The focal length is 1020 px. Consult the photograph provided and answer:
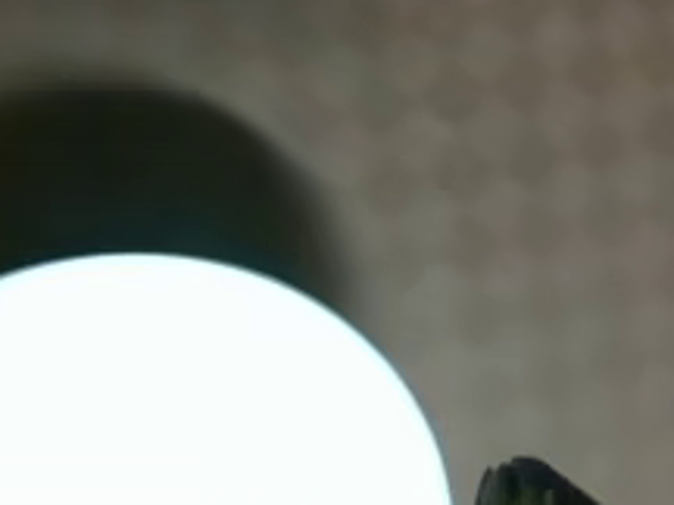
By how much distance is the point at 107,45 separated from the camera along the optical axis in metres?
0.207

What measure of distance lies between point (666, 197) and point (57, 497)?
6.23 inches

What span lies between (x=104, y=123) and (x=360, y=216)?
6.1cm

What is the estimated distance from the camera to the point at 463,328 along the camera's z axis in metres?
0.245

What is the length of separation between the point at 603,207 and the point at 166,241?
10.5cm

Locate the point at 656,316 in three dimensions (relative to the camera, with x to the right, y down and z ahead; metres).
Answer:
(0.077, 0.015, 0.261)

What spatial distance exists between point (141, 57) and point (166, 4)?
0.012 meters

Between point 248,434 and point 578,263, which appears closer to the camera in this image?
point 248,434

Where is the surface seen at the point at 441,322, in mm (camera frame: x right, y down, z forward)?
(23, 16, 243)

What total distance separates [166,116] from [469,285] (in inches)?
3.21

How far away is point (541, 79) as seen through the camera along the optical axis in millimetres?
239

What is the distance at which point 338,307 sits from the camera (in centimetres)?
23.5

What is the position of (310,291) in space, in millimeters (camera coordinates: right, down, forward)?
(-7, 8, 232)

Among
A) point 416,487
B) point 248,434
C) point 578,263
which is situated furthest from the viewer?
point 578,263

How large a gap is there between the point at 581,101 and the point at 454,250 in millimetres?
46

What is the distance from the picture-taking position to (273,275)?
0.229m

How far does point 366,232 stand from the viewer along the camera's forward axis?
233mm

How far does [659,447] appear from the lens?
0.269 m

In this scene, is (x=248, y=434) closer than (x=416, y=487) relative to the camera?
No

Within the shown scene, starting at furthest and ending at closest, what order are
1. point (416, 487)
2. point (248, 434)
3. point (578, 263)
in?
point (578, 263), point (248, 434), point (416, 487)

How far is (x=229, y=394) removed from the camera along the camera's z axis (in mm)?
225

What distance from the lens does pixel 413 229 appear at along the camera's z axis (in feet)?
0.776

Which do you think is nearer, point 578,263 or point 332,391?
point 332,391
